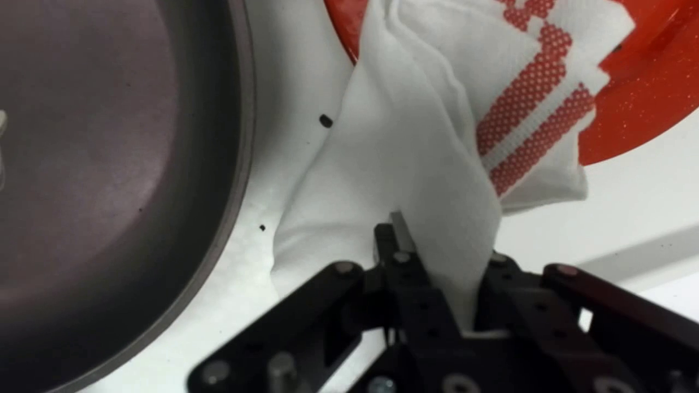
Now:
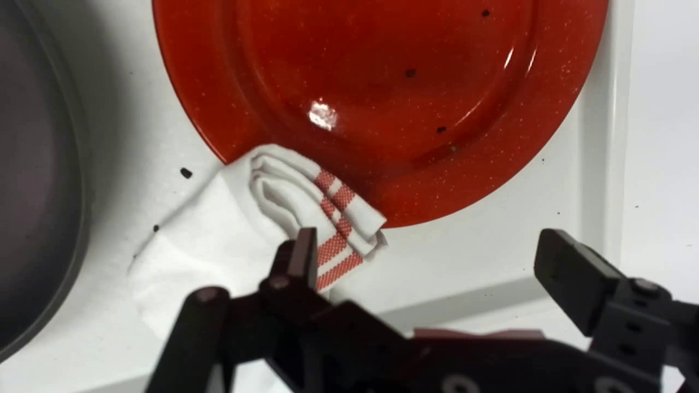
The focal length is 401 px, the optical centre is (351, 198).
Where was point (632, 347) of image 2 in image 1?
on the gripper
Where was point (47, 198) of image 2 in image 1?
[166, 161]
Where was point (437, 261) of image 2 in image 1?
[604, 214]
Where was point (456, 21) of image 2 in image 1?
out of view
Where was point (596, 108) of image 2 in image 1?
out of view
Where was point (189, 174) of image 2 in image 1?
[328, 122]
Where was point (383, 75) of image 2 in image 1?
out of view
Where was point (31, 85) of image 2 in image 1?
[151, 18]
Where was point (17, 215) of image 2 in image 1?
[132, 185]
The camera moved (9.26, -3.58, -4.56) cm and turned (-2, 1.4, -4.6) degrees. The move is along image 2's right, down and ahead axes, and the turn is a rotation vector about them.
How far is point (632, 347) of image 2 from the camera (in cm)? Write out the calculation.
Same point in image 1: it moves with the camera, so can't triangulate
Depth by eye ≈ 8.6 cm
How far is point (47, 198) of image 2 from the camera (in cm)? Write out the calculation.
Same point in image 1: (166, 161)
Lens distortion: small
With the camera's turn undone = (166, 161) rotated by (2, -1.4, 4.6) degrees = (157, 131)
Disparity in x = 157 - 47 = 110 px
Pixels from centre = 157 - 351 = -194 px
Depth = (focal length * move right - pixels from centre * move ahead) / disparity = (401 * 9.26 - (-194) * (-4.56)) / 110 = (3713.26 - 884.64) / 110 = 2828.62 / 110 = 25.7 cm
